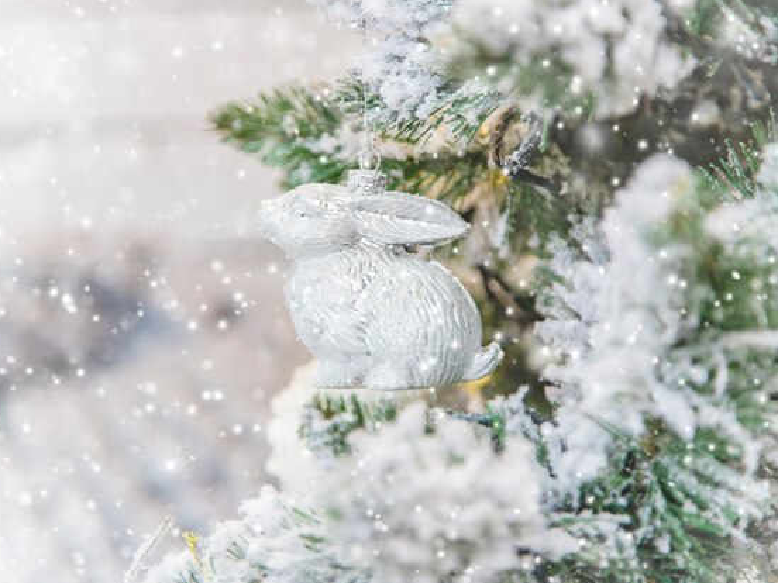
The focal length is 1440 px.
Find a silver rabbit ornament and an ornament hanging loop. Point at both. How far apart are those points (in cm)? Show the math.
Silver rabbit ornament: at (377, 287), depth ≈ 47.1 cm
Ornament hanging loop: at (369, 137), depth ≈ 51.7 cm
Gap in the image plane ≈ 5.4 cm
Depth gap = 51.7 − 47.1 = 4.6 cm
Total distance = √(gap in the image plane² + depth gap²) = √(5.4² + 4.6²) = 7.1 cm
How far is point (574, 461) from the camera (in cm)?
45.0
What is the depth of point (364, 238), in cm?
47.5
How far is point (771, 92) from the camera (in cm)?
52.4
